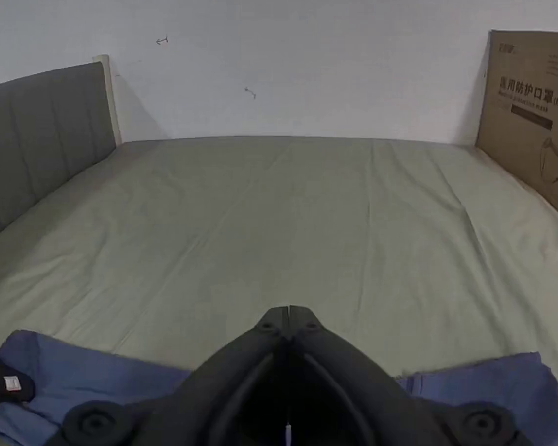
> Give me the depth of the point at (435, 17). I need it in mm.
~695 mm
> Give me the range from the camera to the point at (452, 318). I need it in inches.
~12.2 in
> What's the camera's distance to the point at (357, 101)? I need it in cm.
~90.3 cm
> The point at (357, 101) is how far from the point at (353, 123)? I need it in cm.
~8.2 cm
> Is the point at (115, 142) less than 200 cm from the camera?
Yes
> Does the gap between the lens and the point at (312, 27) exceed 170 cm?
No
